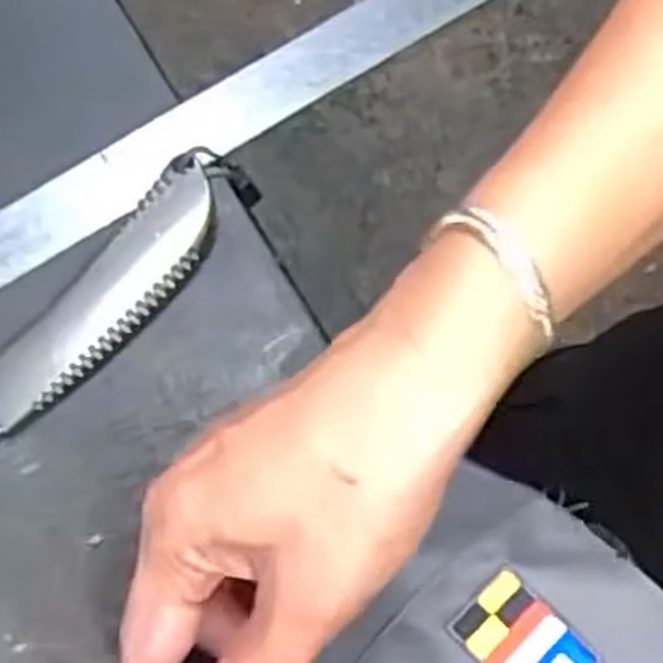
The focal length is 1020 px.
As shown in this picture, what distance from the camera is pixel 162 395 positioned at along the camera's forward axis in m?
0.407

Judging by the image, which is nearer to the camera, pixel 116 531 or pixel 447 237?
pixel 447 237

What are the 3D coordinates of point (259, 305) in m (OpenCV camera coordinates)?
(-0.030, -0.011, 0.417)

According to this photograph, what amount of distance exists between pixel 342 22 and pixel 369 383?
0.243m

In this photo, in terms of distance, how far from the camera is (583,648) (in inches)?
14.44

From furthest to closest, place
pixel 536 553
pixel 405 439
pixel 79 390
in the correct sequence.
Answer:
1. pixel 79 390
2. pixel 536 553
3. pixel 405 439

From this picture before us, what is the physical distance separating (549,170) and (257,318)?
17.7cm

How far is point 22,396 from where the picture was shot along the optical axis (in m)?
0.395

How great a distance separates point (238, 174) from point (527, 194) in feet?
0.666

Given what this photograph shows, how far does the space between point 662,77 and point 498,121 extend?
1.197m

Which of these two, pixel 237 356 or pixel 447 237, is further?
pixel 237 356

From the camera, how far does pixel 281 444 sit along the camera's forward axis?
0.893 ft

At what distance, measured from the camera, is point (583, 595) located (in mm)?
366

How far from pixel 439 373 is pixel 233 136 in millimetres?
212

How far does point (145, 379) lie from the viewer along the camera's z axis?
1.343 ft

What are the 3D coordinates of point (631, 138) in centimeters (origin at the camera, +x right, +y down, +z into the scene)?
(7.8, -5.0, 26.4)

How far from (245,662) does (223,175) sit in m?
0.225

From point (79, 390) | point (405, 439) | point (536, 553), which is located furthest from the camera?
point (79, 390)

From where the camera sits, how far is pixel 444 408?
26.4cm

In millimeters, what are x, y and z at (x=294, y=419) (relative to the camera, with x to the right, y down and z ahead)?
(-10, 24, 273)

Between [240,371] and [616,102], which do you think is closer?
[616,102]

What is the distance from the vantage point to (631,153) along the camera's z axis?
26.6 centimetres

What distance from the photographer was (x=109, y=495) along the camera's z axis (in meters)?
0.393
